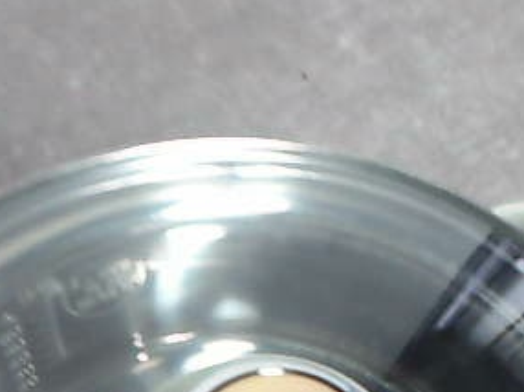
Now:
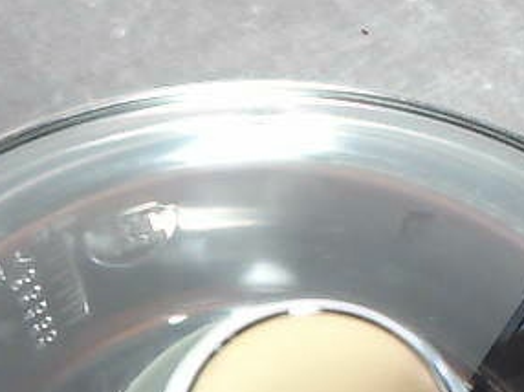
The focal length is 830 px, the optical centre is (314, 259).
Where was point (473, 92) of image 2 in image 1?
[405, 129]
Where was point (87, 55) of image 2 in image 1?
[43, 108]
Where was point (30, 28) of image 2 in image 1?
out of view
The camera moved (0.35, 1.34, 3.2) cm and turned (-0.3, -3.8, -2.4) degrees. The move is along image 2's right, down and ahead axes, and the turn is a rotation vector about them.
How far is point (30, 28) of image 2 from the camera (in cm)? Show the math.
In image 1: out of view, so can't triangulate
Depth by eye ≈ 40.6 cm
